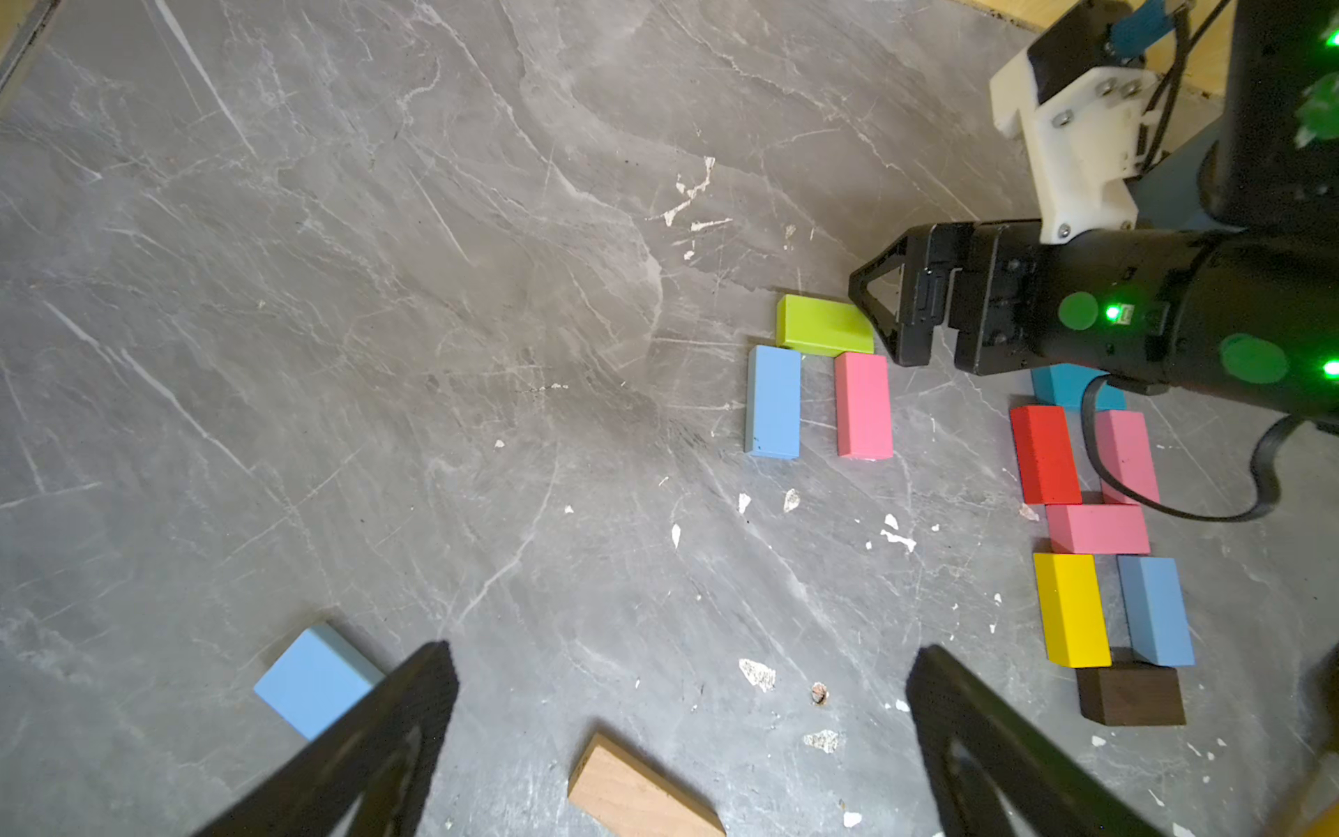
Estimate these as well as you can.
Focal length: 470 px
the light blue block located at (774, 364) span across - 1.3 inches.
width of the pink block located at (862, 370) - 1.3 inches.
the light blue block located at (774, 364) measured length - 2.4 inches.
